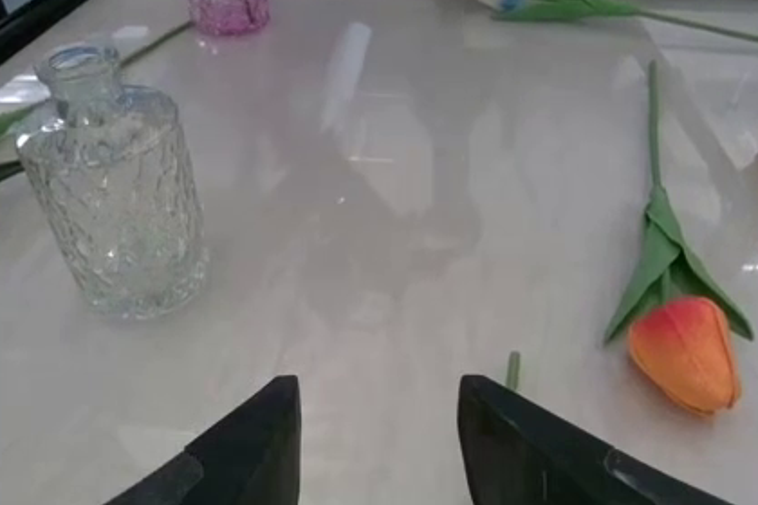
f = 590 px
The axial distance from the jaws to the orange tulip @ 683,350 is 9.7 centimetres.
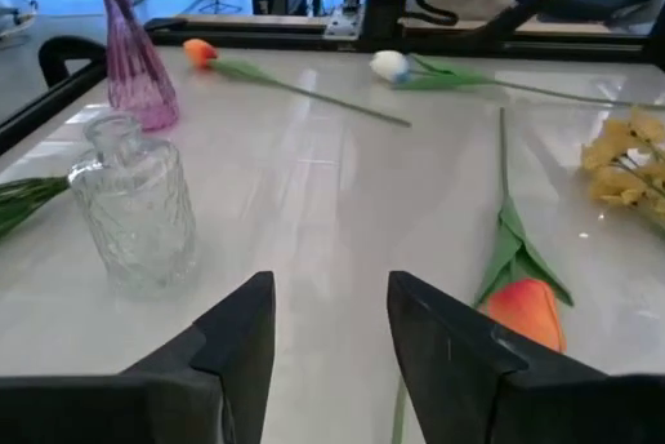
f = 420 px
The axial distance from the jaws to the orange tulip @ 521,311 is 9.5 centimetres.
